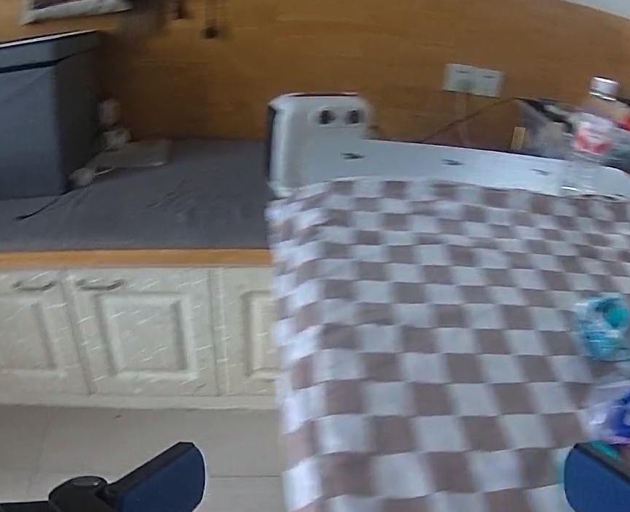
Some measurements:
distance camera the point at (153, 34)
139.4 cm
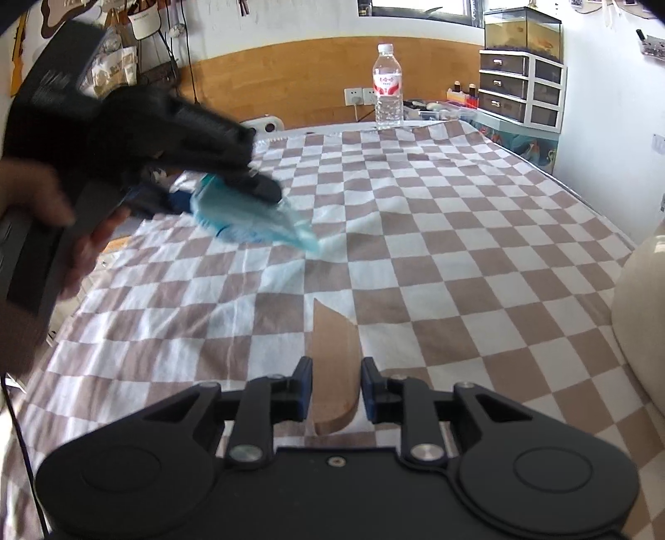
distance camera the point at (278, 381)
9.4 cm
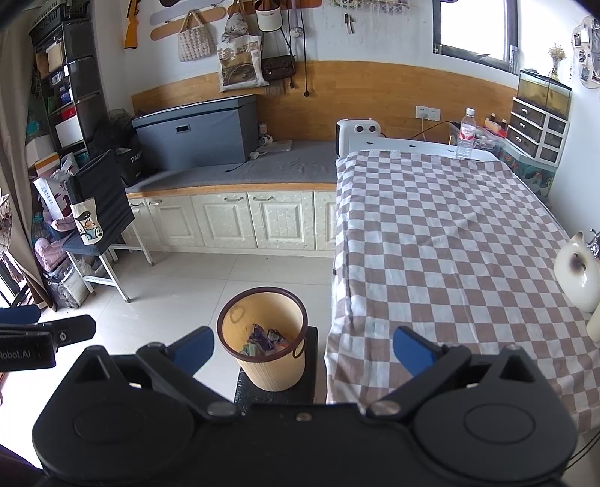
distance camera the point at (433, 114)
146.7 cm
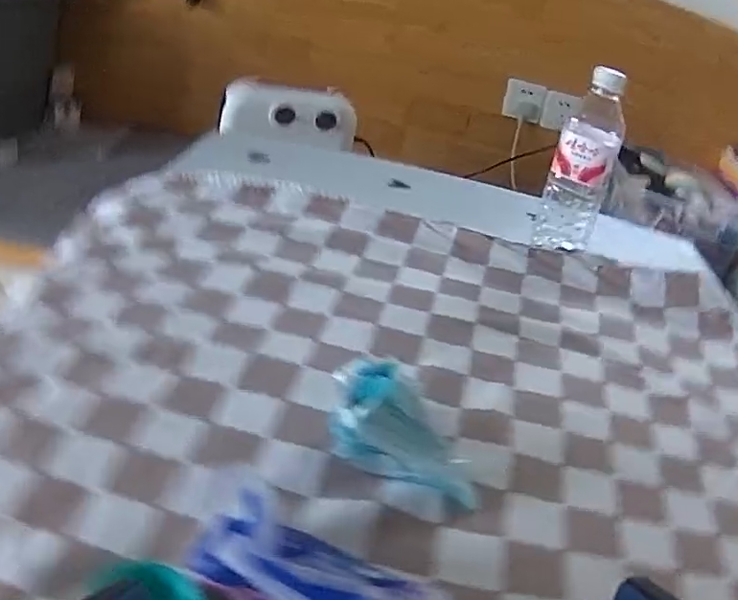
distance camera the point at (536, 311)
63.5 cm
